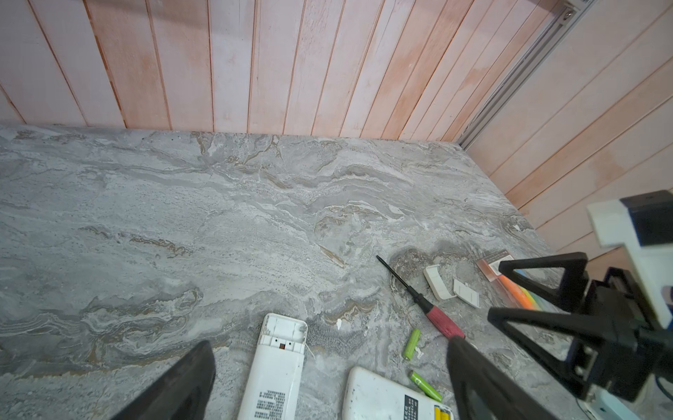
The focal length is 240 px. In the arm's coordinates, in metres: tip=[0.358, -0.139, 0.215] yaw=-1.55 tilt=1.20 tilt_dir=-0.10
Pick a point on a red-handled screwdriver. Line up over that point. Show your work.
Red-handled screwdriver: at (447, 327)
Spot straight below the gripper: (270, 402)
Error right in the picture: about 0.240 m
Error up in the picture: about 0.085 m
Picture right, in the arm's axes = (cos(yaw), sin(yaw)) = (cos(-1.55), sin(-1.55)) = (0.021, -1.000)
Picture up, in the arm's axes = (-sin(yaw), cos(yaw)) = (1.000, 0.021)
Move = error right * picture right + error up * picture up = 0.240 * (0.021, -1.000) + 0.085 * (1.000, 0.021) = (0.090, -0.238) m
Target = tip + move = (0.358, -0.139) + (0.090, -0.238) = (0.448, -0.377) m
Length of the move = sqrt(0.090^2 + (-0.238)^2) = 0.254 m
Lined up before the move (within 0.02 m)? 0.254 >= 0.02, so no
